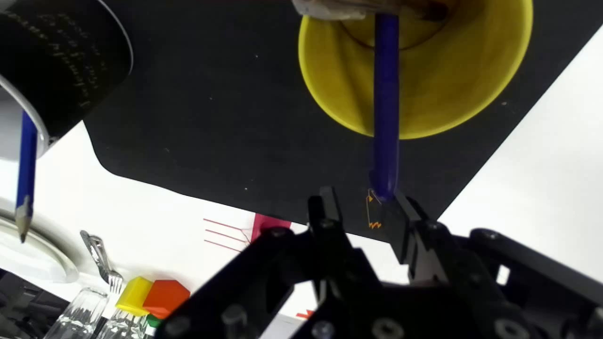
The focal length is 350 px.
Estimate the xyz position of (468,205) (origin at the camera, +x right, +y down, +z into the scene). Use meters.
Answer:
(0.160, 0.033, 0.326)

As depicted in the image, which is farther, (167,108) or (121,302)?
(121,302)

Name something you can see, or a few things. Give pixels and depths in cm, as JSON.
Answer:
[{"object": "dark blue pen", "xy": [386, 103], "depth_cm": 14.0}, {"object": "blue pencil", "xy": [27, 160], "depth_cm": 18.7}]

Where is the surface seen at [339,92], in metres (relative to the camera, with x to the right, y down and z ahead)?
(0.018, -0.037, 0.159)

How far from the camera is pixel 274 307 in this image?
0.10 metres

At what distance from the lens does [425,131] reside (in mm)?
150

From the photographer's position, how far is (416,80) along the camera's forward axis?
17.8 centimetres

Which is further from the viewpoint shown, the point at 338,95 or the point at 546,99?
the point at 546,99

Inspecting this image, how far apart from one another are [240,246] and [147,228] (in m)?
0.13

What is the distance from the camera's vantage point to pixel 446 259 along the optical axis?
9.9 centimetres

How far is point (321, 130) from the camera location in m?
0.29

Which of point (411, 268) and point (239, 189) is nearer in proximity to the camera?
point (411, 268)

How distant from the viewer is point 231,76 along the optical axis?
0.27 m

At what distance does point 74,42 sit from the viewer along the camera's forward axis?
21.4 cm

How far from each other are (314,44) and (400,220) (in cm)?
7.8

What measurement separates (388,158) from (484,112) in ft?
0.51

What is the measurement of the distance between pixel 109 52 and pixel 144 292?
49.1 centimetres

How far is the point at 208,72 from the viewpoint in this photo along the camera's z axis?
27.1 cm
